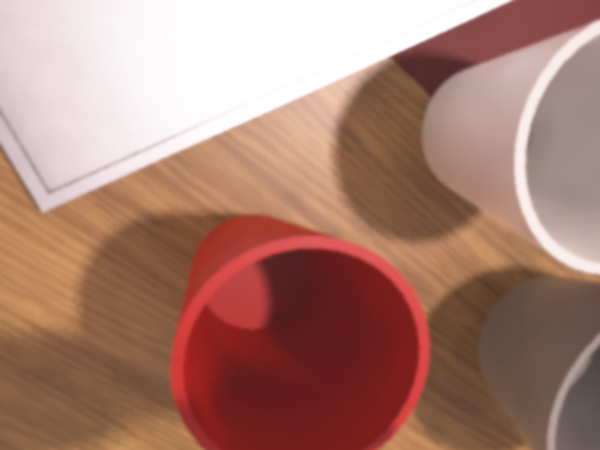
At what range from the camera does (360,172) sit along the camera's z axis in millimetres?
266

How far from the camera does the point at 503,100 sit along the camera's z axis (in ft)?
0.629

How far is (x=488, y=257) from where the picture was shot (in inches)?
11.22

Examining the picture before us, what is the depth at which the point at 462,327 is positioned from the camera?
0.289 metres

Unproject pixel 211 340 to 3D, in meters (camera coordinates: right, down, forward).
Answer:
(-0.031, 0.041, 0.232)

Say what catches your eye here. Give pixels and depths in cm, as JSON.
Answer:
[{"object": "cup", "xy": [294, 349], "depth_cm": 24.3}]

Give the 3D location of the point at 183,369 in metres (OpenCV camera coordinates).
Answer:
(-0.029, 0.037, 0.167)

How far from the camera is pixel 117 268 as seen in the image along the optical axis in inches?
9.96

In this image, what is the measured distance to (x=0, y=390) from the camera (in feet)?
0.827

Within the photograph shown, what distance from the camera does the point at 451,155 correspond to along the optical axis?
0.233 metres

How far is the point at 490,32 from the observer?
0.268m
